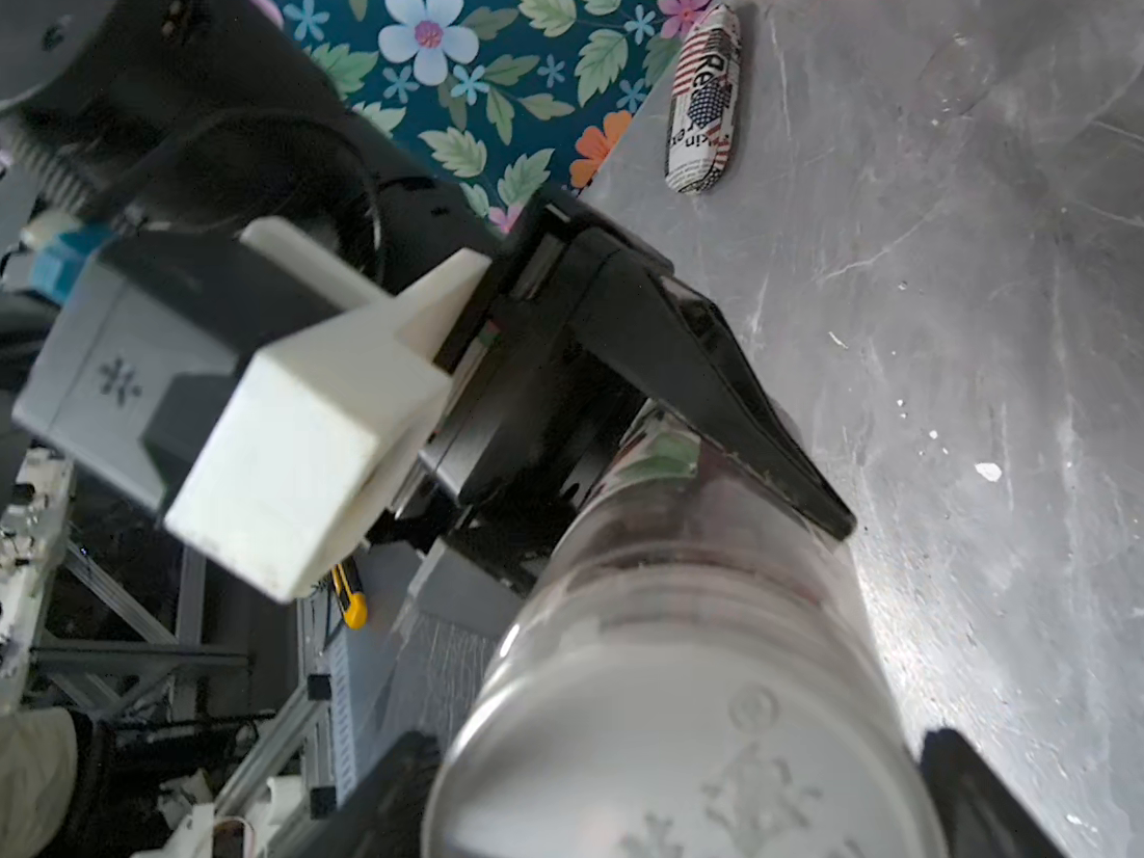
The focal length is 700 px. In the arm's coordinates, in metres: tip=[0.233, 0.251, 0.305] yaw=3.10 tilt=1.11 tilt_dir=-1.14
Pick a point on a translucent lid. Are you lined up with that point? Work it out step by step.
Translucent lid: pixel (684, 846)
Where the gripper would land if it went straight down: (662, 771)
Error right in the image ≈ 0.014 m
Error up in the image ≈ -0.005 m
Image right, in the arm's axes = (cos(yaw), sin(yaw)) = (cos(3.10), sin(3.10)) = (-0.999, 0.042)
Image up, in the arm's axes = (-sin(yaw), cos(yaw)) = (-0.042, -0.999)
Move = error right × image right + error up × image up = 0.014 × (-0.999, 0.042) + (-0.005) × (-0.042, -0.999) = (-0.014, 0.006) m
Goal = tip + move = (0.233, 0.251) + (-0.014, 0.006) = (0.219, 0.257) m
Distance to move = √((-0.014)² + 0.006²) = 0.015 m
Lined up (within 0.02 m)? 0.015 < 0.02, so yes
